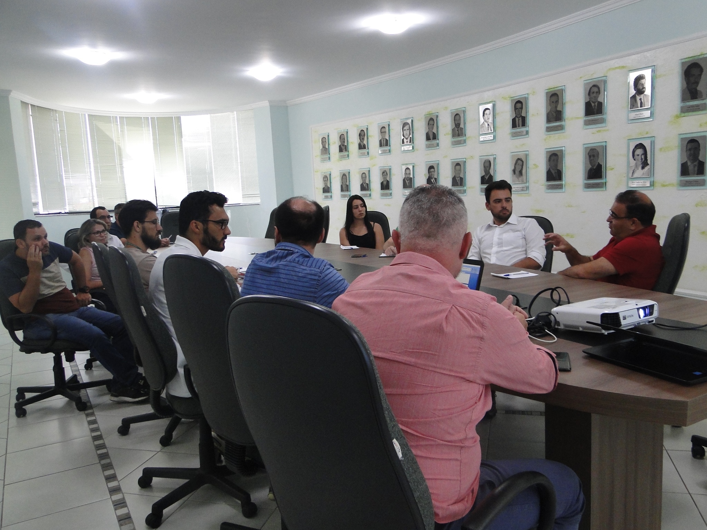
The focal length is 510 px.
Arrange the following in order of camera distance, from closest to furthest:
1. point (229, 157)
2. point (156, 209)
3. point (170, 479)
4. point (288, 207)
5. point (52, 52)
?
1. point (288, 207)
2. point (170, 479)
3. point (156, 209)
4. point (52, 52)
5. point (229, 157)

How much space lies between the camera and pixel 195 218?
2.54 meters

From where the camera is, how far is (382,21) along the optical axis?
200 inches

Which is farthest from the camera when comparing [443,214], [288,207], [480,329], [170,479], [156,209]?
[156,209]

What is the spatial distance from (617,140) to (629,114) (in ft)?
0.81

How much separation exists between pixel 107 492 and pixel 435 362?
2000 mm

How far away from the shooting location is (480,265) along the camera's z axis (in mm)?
2170

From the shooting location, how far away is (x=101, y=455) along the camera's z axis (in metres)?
2.68

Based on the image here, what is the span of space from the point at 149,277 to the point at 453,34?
4.53 m

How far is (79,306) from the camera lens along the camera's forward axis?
12.0 feet

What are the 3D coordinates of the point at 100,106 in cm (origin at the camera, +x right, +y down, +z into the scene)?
(-424, -266, 864)

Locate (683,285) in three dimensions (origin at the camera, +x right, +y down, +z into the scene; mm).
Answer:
(2842, 180, 4438)

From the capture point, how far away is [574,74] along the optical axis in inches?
198

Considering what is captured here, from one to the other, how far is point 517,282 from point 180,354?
168cm

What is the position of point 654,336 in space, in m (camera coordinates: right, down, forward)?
(0.86, 0.20, 1.47)

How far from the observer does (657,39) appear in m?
4.38

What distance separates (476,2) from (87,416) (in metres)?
4.55

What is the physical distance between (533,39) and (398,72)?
2084 millimetres

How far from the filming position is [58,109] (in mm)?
8484

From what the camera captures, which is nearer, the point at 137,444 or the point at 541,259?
the point at 137,444

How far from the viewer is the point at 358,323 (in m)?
1.10

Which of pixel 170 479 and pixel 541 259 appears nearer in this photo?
pixel 170 479

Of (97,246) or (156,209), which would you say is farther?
(156,209)
